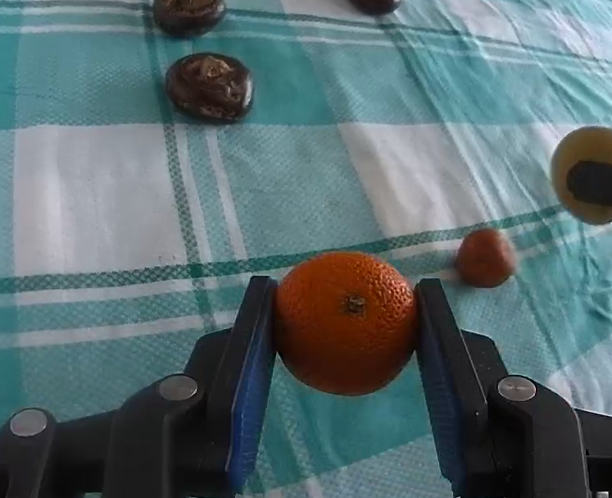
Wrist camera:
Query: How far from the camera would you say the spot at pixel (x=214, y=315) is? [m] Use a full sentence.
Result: By my estimate, the spot at pixel (x=214, y=315) is 0.207m from the camera.
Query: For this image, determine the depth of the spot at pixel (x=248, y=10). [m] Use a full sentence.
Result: Along the camera's viewing axis, the spot at pixel (x=248, y=10) is 0.304m out.
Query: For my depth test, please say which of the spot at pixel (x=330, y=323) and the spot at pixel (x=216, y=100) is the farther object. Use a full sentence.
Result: Of the spot at pixel (x=330, y=323) and the spot at pixel (x=216, y=100), the one with the larger depth is the spot at pixel (x=216, y=100).
